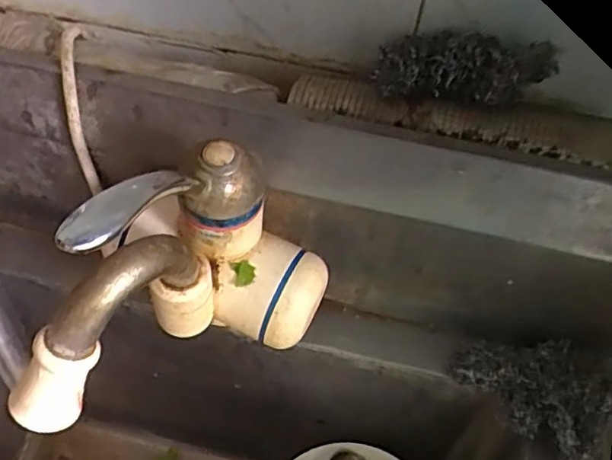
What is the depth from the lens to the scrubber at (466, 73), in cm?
39.6
